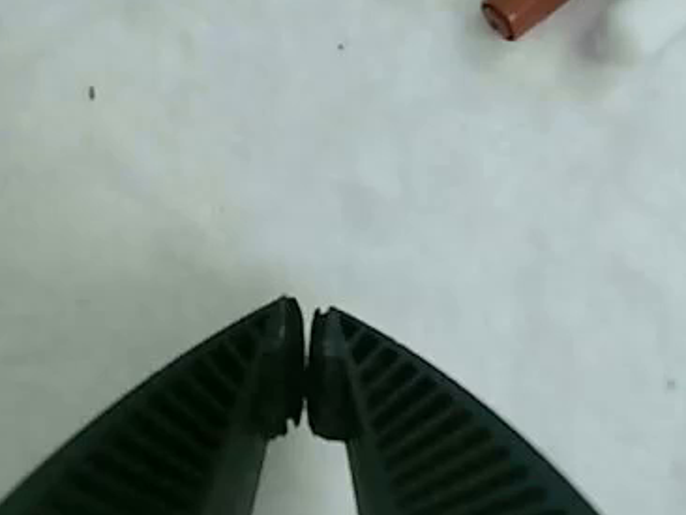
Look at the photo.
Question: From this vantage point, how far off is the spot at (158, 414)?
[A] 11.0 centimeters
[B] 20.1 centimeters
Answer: A

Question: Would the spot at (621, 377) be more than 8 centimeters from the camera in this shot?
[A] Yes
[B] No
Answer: A

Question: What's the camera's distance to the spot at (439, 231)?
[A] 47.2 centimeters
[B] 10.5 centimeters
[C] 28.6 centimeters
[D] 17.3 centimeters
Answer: D

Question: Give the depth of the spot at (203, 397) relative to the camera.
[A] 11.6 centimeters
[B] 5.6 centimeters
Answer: A

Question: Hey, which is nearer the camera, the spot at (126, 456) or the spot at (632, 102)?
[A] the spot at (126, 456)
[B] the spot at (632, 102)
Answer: A

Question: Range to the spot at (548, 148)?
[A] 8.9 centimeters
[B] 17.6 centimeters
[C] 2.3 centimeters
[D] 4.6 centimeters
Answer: B

